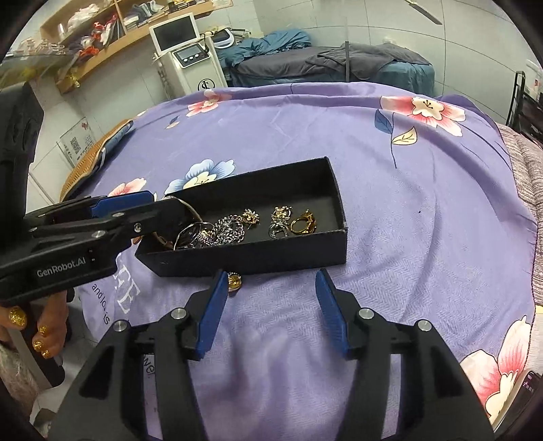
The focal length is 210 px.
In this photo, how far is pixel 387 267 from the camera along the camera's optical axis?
13.6 cm

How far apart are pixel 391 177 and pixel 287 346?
194mm

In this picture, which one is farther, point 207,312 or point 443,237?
point 443,237

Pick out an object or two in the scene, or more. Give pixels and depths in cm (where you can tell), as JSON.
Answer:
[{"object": "black open box", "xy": [336, 234], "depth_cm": 13.1}, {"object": "small gold pendant", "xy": [234, 282], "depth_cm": 16.9}, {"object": "heaped silver chain necklace", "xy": [226, 231]}, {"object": "phone", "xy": [529, 387]}]

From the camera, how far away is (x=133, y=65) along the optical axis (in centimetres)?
114.5

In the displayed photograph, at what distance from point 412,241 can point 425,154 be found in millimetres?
142

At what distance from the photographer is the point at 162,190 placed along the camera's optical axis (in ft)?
1.070

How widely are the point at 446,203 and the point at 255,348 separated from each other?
8.42 inches

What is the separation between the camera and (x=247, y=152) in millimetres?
329

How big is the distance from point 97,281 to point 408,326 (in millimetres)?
362

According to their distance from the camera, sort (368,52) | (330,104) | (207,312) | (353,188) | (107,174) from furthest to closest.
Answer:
1. (368,52)
2. (107,174)
3. (330,104)
4. (353,188)
5. (207,312)

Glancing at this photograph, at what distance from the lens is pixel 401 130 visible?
0.244m

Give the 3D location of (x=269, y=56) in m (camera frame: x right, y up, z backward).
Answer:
(-0.007, 1.224, -1.219)

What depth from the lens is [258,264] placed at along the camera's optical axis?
16.2 cm

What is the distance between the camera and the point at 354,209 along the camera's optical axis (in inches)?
7.41

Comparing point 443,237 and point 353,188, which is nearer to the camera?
point 443,237

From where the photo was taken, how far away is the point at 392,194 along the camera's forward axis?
0.597 feet

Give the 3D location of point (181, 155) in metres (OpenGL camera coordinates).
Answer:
(-0.187, 0.135, -0.396)
